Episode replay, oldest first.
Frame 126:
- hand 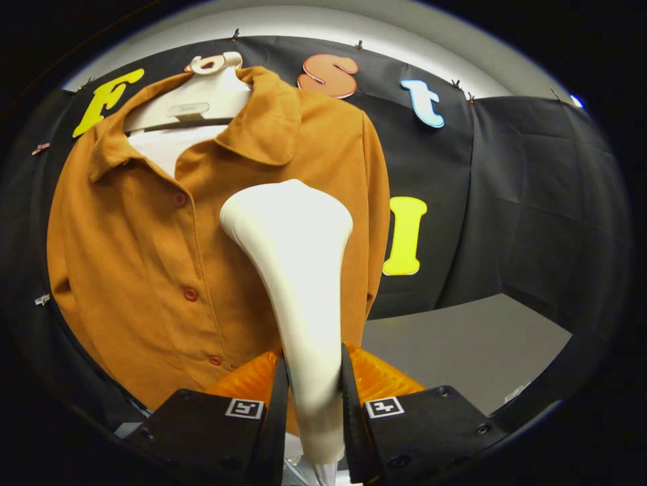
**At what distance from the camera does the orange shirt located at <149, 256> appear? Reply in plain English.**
The camera is 15.9 cm from the orange shirt located at <149, 256>.

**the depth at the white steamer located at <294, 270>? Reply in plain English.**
The depth is 11.9 cm.

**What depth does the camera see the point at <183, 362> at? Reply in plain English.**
Roughly 18.0 cm from the viewpoint.

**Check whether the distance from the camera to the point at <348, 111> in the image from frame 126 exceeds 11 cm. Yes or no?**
Yes

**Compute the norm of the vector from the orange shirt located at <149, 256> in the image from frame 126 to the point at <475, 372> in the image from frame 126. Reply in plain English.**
Roughly 45.3 cm.

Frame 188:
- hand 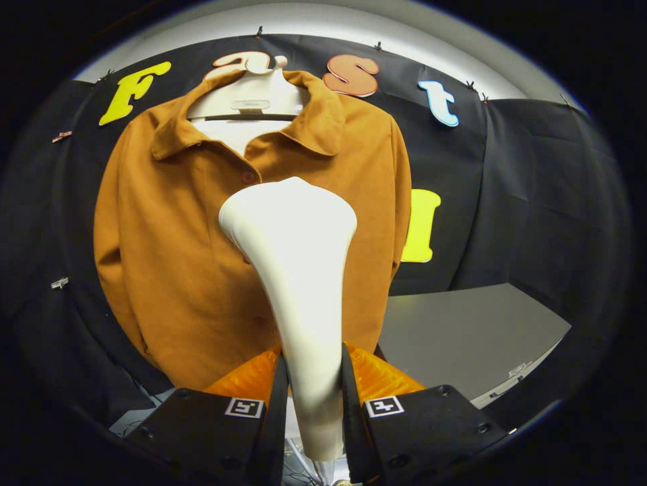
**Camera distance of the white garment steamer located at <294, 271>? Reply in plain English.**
I'd estimate 11.6 cm.

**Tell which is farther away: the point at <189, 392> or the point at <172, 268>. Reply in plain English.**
The point at <172, 268> lies farther out.

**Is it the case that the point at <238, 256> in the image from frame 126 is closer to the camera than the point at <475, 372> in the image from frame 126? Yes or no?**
Yes

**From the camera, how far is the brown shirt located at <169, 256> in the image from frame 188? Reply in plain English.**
I'd estimate 21.3 cm.

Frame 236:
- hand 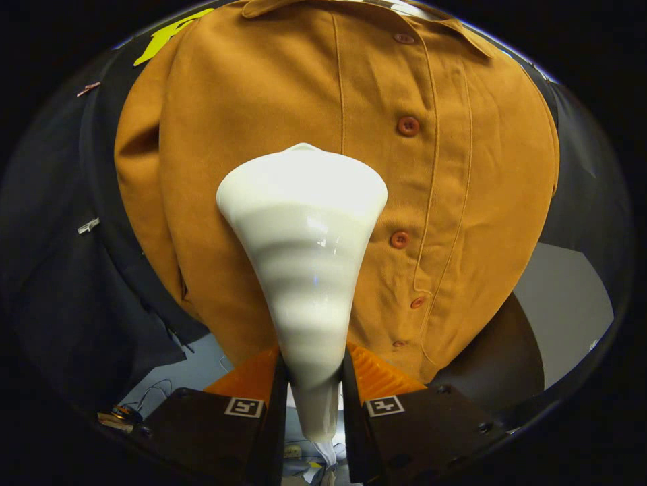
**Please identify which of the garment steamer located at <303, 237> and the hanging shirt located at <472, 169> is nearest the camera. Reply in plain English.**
the garment steamer

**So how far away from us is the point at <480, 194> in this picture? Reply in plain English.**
About 14.4 cm from the camera.

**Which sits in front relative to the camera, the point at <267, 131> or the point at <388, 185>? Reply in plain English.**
The point at <267, 131> is closer to the camera.

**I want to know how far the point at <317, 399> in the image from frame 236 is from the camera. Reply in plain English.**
10.1 cm from the camera.

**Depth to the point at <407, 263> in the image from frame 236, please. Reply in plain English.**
Looks like 17.8 cm.

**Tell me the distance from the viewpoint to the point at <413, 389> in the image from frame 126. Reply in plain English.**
Roughly 7.4 cm from the viewpoint.

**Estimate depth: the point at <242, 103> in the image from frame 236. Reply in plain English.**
I'd say 10.7 cm.

